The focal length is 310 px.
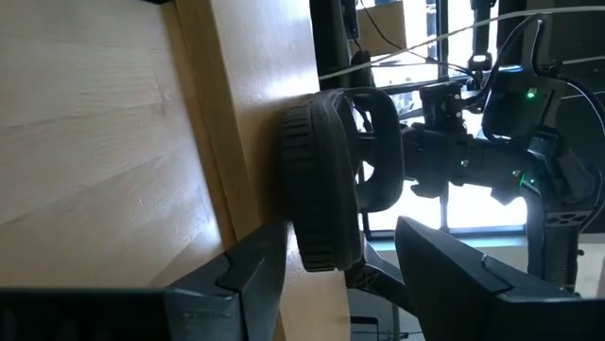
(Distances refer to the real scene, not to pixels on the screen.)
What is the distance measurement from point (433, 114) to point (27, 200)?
1.186 feet

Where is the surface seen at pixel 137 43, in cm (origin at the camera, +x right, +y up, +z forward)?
(-14.7, 11.4, 26.5)

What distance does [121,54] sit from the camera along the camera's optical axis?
245 mm

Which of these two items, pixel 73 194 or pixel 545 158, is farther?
pixel 545 158

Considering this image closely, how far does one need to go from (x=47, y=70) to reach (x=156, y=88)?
0.340 feet

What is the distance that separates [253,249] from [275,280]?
1.4 cm

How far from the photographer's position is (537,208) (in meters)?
0.354

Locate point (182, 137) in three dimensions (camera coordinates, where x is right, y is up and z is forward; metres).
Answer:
(-0.130, 0.038, 0.323)

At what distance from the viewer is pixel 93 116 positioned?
0.705 ft

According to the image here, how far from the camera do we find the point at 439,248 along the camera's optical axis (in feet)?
0.254

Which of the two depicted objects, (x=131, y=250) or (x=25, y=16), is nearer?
(x=25, y=16)

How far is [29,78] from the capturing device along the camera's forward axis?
175 mm

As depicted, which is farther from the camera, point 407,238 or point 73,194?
point 73,194

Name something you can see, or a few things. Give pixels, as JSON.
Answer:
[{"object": "slide", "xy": [321, 180]}]

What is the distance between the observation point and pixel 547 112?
13.55 inches

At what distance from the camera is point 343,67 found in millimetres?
635

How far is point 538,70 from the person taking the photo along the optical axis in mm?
354

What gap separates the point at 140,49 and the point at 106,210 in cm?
14.4
